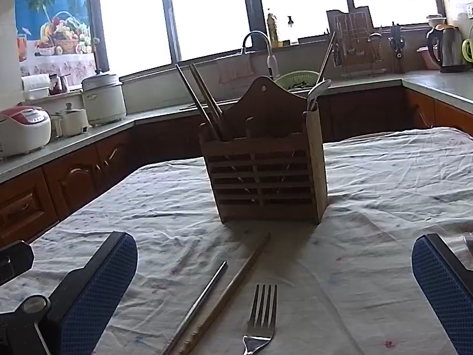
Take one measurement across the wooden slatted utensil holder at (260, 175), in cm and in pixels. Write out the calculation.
Physical span ~ 19.0 cm
Opposite edges: (255, 79), (269, 219)
Span in the image = sqrt((269 - 255)**2 + (219 - 79)**2) = 141 px
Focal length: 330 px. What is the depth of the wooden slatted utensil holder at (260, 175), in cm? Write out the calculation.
Distance from the camera = focal length * physical span / span in the image = 330 * 19.0 / 141 = 44.5 cm
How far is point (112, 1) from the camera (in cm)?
237.7
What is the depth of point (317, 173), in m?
0.410
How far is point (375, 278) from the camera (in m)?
0.270
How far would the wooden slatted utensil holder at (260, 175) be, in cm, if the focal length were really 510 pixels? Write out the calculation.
Distance from the camera = focal length * physical span / span in the image = 510 * 19.0 / 141 = 68.7 cm
